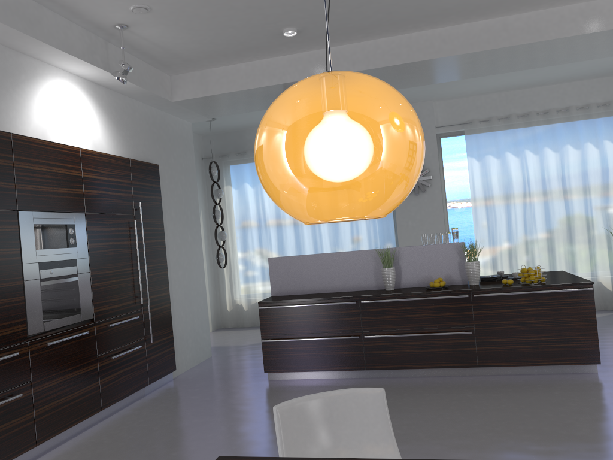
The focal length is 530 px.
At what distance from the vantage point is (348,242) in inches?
350

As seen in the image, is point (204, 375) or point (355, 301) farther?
point (204, 375)

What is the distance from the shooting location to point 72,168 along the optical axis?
15.5ft

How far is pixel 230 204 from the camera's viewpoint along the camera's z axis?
9462 mm

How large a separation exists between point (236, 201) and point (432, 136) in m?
3.50

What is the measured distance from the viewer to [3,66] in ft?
13.5

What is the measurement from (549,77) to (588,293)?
4.08 m

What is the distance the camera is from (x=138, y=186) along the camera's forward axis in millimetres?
5729

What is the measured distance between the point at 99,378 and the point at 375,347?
265 cm

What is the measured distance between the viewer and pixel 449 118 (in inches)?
338

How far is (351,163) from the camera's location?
956 mm

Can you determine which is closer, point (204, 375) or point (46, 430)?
point (46, 430)

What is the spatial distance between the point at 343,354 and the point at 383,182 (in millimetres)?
4705

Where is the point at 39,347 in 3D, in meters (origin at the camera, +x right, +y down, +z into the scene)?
(-2.08, 0.91, 4.15)

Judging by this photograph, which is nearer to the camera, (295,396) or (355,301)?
(295,396)

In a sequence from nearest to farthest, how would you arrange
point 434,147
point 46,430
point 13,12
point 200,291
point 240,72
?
point 13,12, point 46,430, point 240,72, point 200,291, point 434,147

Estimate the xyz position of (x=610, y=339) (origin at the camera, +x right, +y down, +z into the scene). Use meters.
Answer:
(3.53, 1.27, 6.16)

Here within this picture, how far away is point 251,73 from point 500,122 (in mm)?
4394

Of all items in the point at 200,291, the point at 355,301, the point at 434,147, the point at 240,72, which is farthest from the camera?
the point at 434,147

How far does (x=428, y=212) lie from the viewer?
336 inches

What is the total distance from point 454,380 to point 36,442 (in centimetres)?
364

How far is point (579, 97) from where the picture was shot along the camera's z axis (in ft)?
26.6

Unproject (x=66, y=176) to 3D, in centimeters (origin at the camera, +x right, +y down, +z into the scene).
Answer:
(-209, -47, 463)
